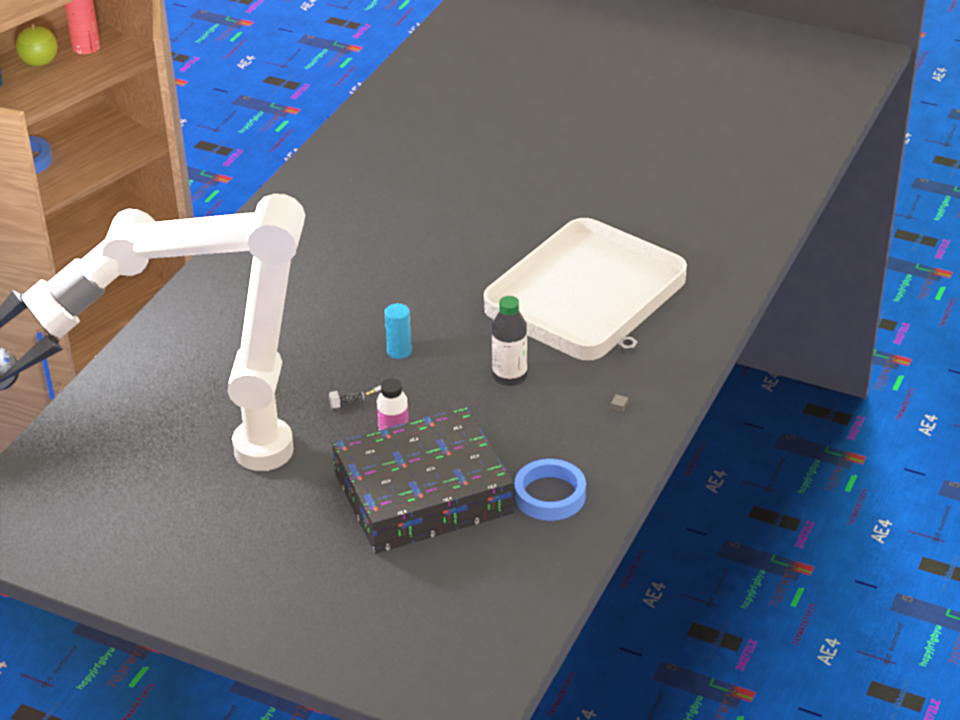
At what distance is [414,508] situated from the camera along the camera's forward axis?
2567mm

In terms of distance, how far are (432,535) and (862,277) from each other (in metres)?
1.64

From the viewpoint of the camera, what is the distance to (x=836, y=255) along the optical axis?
394.3cm

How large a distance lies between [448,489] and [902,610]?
4.575ft

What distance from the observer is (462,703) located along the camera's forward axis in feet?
7.82

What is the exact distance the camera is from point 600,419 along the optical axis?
279.0 cm

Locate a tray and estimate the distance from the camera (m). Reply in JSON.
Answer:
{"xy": [588, 287], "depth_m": 3.028}

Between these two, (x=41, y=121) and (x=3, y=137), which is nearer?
(x=3, y=137)

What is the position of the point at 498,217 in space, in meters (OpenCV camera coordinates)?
(0.031, -0.237, 3.184)

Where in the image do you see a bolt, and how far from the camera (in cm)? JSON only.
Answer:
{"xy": [344, 399], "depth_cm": 280.8}

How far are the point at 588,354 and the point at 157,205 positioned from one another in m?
1.41

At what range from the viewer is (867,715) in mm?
3463

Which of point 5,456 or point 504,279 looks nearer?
point 5,456

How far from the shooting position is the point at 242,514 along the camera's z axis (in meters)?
2.65

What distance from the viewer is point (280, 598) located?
2.53 meters

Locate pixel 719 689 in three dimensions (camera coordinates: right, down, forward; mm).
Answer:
(439, 605, 3516)

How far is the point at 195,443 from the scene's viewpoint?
2.77 meters

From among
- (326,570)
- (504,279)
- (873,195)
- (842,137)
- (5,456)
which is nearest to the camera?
(326,570)

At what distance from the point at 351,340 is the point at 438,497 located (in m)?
0.44
